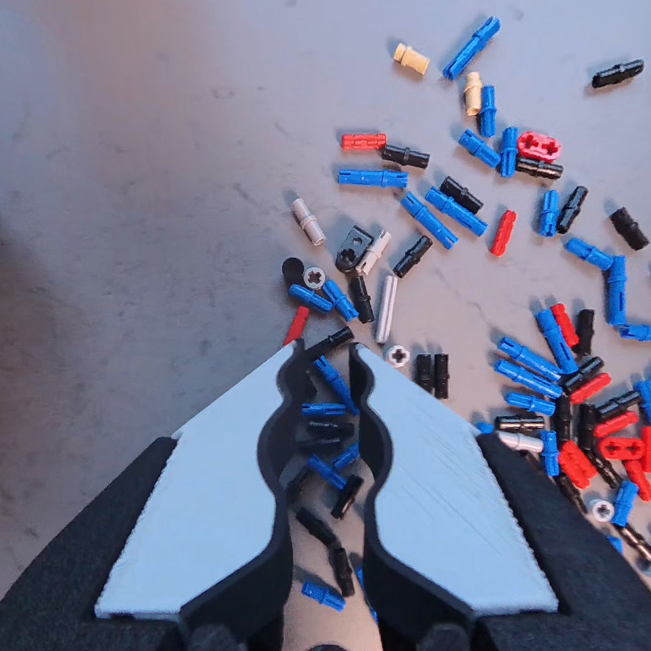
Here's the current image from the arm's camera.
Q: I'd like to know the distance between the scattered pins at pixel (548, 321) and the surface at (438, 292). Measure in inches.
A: 1.5
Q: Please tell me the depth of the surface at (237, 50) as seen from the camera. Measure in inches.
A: 6.9
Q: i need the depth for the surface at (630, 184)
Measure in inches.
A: 6.7
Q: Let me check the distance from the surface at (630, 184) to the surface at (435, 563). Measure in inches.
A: 6.5
